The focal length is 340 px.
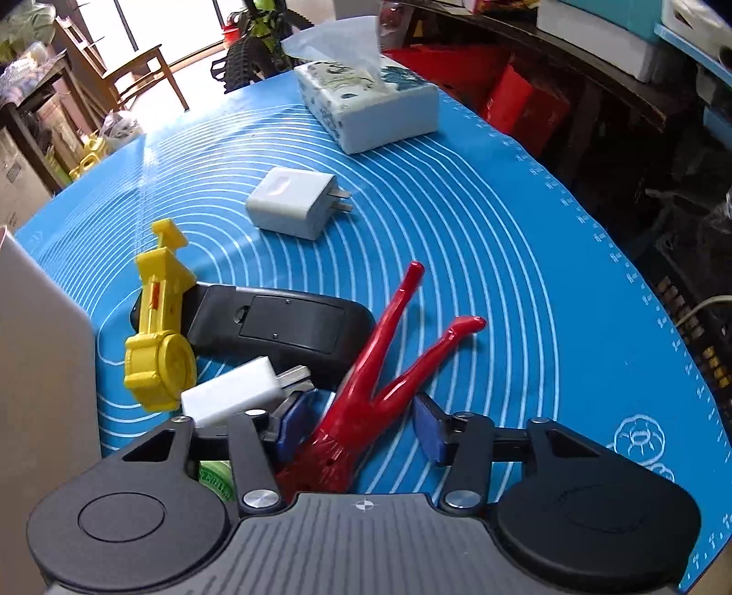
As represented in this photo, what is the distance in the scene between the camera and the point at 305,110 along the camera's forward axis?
12.51 inches

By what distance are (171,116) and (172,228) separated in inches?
72.49

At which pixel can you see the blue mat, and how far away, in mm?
(526,256), 203 mm

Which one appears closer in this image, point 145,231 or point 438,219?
point 438,219

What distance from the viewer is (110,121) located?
1.102m

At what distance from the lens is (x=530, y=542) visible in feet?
0.139

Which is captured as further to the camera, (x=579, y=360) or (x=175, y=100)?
(x=175, y=100)

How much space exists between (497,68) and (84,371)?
105.8 centimetres

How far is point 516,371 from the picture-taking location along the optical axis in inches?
6.72

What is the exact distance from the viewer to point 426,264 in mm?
207

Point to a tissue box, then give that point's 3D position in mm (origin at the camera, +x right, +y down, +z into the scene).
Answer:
(366, 103), at (2, -169, 225)

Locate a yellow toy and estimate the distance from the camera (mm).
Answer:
(158, 327), 163 mm

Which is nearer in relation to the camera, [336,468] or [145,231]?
[336,468]

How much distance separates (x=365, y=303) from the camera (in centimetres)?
20.0

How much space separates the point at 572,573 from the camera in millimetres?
34

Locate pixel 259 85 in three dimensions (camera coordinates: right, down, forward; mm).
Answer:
(-146, -331, 377)

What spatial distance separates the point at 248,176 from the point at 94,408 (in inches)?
8.89

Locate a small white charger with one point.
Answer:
(234, 396)

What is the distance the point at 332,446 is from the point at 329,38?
11.27 inches

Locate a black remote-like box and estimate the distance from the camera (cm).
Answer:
(279, 323), 17.5 cm

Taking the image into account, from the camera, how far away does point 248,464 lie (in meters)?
0.070

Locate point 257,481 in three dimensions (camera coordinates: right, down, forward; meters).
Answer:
(-0.022, 0.033, 0.064)
